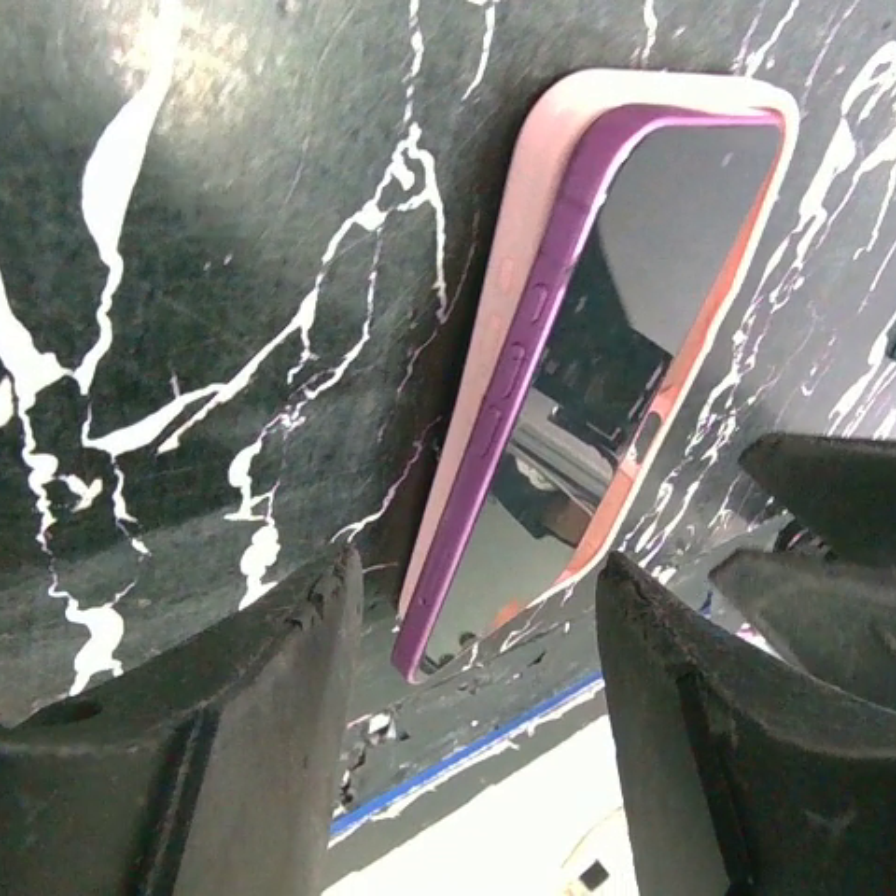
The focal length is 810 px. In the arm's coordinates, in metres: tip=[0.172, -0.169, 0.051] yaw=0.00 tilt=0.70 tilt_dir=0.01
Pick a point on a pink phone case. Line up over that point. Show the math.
Pink phone case: pixel (581, 135)
Where the gripper would land: (366, 441)
Gap right in the image ≈ 0.040 m
Gap up in the image ≈ 0.060 m
Image right, in the arm's axes = (cos(yaw), sin(yaw)) = (cos(0.00), sin(0.00)) = (1.000, 0.000)
Image up, in the arm's axes = (-sin(yaw), cos(yaw)) = (0.000, 1.000)
Move = gap right × image right + gap up × image up = 0.040 × (1.000, 0.000) + 0.060 × (0.000, 1.000) = (0.040, 0.060) m
Target = tip + move = (0.172, -0.169) + (0.040, 0.060) = (0.212, -0.109) m
Distance to move = √(0.040² + 0.060²) = 0.072 m
Lined up before moving (within 0.02 m)? 0.072 ≥ 0.02, so no
